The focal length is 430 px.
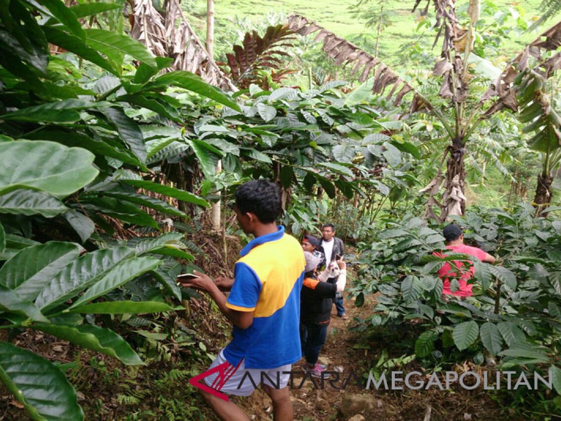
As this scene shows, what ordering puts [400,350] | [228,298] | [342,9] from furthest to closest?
[342,9], [400,350], [228,298]

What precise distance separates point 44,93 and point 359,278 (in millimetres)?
3789

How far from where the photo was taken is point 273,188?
2.13 metres

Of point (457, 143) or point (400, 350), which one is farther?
point (457, 143)

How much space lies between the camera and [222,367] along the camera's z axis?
216 centimetres

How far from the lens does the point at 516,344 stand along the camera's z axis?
2292 millimetres

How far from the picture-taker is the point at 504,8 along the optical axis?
8.77m

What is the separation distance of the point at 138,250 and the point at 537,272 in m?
2.08

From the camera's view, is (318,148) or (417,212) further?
(417,212)

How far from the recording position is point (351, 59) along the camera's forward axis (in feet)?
19.0

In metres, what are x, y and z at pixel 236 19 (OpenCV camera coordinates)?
(-1.55, -6.70, 15.21)

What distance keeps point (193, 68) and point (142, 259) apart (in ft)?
10.5

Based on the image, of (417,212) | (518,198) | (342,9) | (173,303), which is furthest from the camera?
(342,9)

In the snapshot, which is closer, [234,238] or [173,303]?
[173,303]

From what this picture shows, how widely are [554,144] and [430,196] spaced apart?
4.88 ft

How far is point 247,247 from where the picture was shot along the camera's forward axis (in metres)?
2.26

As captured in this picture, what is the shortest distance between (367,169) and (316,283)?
1.29 metres

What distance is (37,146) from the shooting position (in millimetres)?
505

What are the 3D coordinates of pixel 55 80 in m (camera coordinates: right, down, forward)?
(-0.70, -0.40, 1.34)

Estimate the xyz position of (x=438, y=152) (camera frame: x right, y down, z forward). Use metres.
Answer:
(3.31, -1.20, 9.19)

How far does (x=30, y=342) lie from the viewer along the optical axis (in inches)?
90.2

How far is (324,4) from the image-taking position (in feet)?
98.4

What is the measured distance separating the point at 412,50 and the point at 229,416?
8.99 meters
